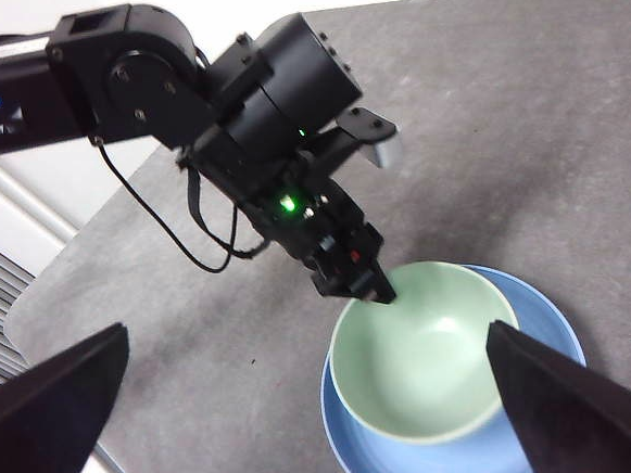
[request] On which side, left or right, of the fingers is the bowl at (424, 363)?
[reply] Right.
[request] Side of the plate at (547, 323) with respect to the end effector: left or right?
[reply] Right.
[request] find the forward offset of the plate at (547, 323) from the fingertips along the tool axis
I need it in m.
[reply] Roughly 0.209 meters.
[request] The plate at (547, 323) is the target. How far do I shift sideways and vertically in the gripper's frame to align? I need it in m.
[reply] Right: 0.179 meters, down: 0.133 meters.
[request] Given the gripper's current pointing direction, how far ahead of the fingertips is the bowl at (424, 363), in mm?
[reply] Roughly 217 millimeters.
